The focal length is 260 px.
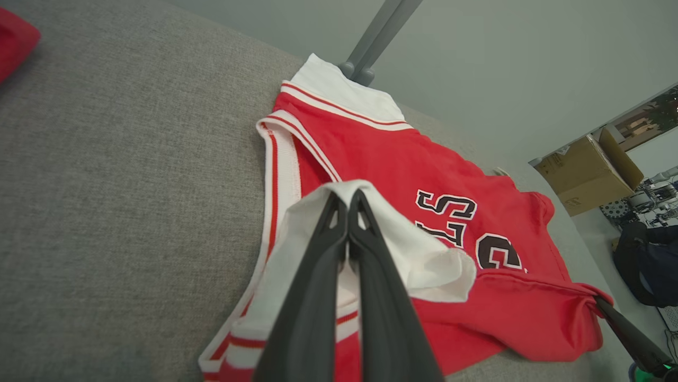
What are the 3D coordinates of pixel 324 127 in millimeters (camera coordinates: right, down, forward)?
(-11, -45, 206)

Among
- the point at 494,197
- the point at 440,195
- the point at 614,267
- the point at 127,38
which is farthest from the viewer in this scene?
the point at 614,267

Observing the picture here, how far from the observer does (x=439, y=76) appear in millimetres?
633

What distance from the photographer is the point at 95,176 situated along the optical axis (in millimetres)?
113

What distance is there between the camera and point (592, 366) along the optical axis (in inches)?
9.97

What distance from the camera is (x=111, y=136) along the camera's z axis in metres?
0.12

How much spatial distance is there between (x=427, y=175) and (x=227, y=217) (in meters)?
0.18

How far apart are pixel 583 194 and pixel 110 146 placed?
1347 millimetres

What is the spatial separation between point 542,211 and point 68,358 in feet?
1.43

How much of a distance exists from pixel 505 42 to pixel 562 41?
14.6 centimetres

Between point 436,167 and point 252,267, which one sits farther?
point 436,167

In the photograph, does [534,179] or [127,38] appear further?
[534,179]

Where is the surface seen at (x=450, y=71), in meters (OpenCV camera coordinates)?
(0.272, -0.271, 0.623)

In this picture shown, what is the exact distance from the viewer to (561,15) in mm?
525

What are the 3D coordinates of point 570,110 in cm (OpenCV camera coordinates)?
(70.9, -22.3, 76.5)

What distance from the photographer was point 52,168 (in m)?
0.10

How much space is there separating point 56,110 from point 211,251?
0.332ft

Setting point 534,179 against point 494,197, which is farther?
point 534,179

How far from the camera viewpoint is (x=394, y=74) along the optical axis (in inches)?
24.22

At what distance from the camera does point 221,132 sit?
159 mm

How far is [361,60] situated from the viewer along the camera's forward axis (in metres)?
0.57

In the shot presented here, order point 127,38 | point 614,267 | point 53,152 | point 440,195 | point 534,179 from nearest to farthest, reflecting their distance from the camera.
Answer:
point 53,152 → point 127,38 → point 440,195 → point 534,179 → point 614,267

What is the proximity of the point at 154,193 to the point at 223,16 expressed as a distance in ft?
1.49
